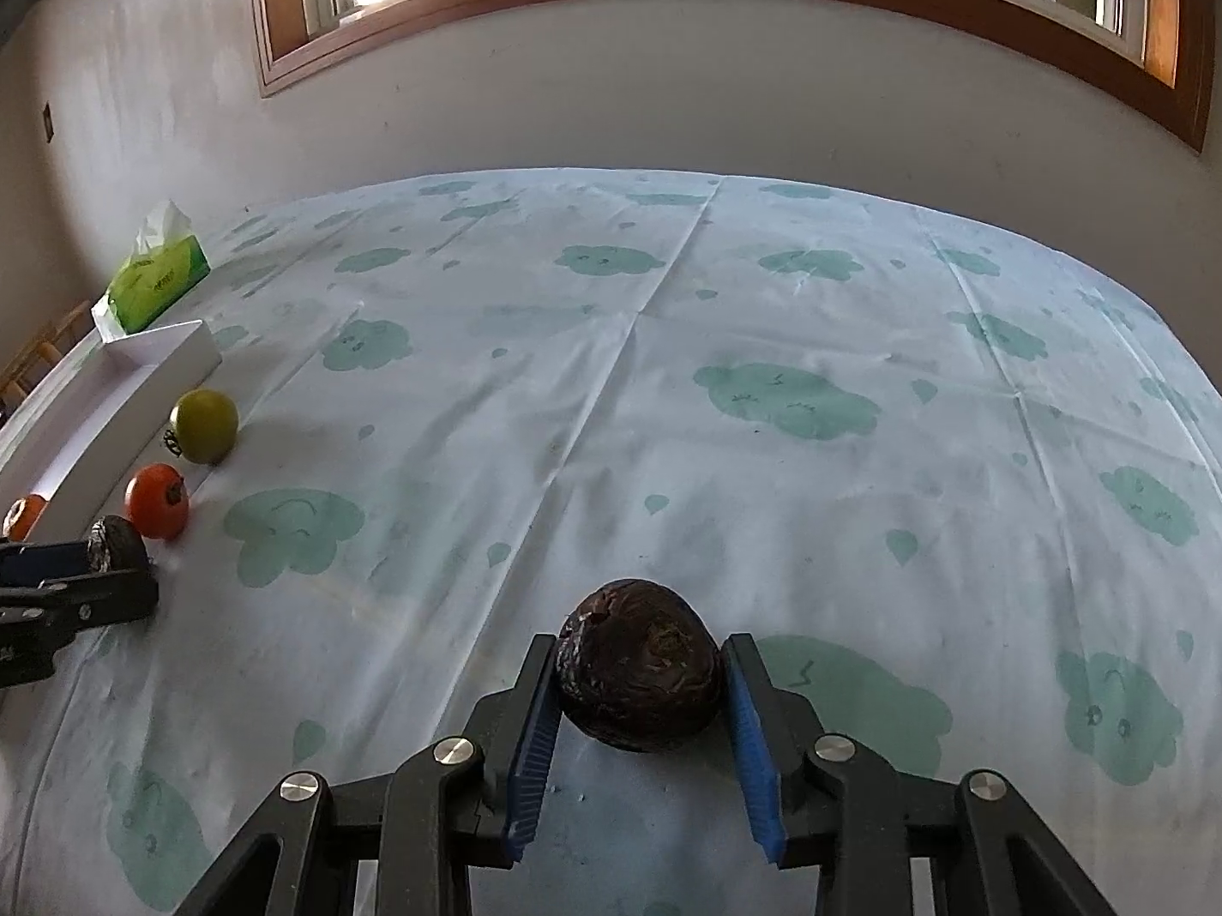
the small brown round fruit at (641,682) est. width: 3.4 centimeters
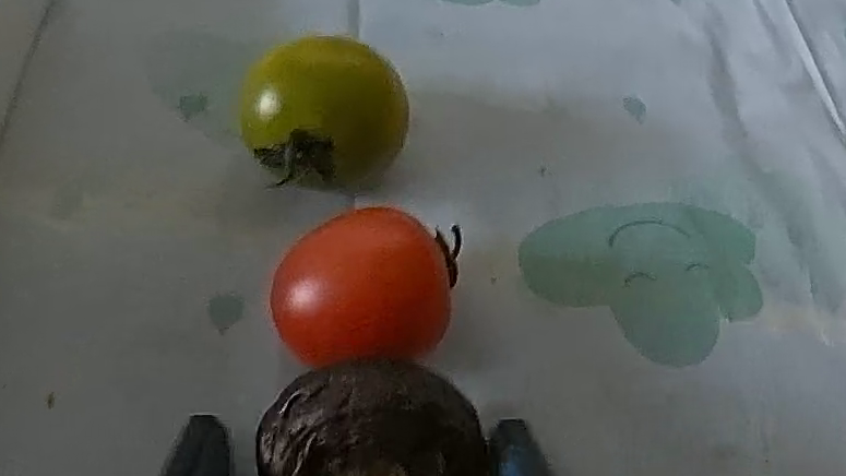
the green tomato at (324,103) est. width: 3.5 centimeters
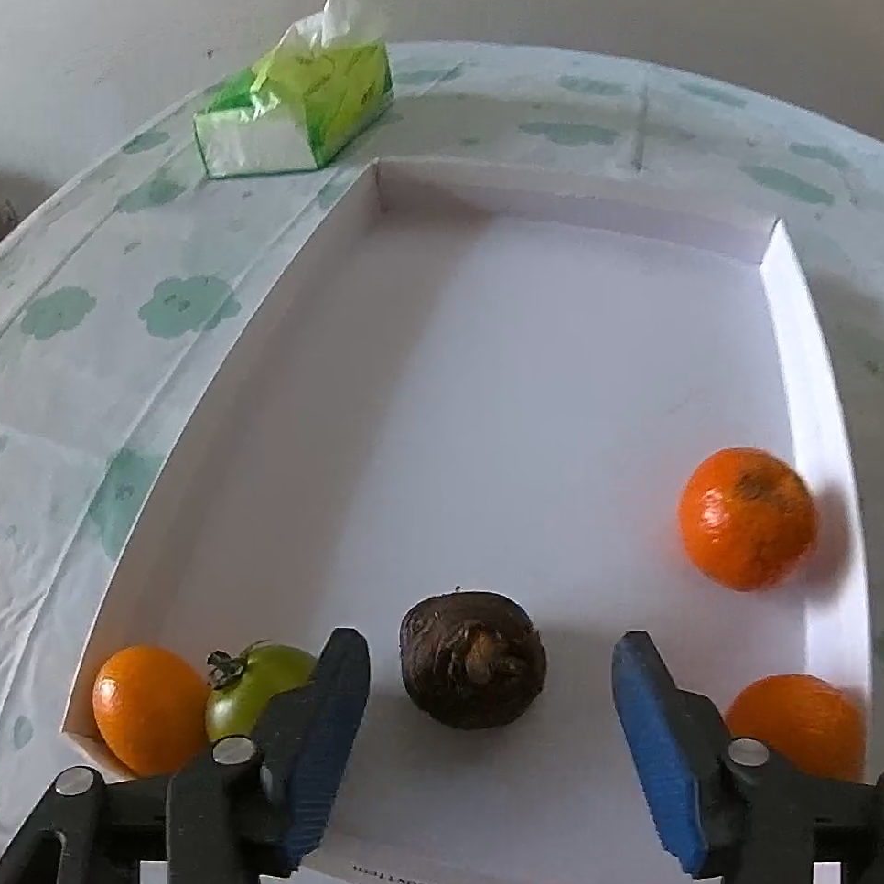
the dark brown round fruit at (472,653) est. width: 3.5 centimeters
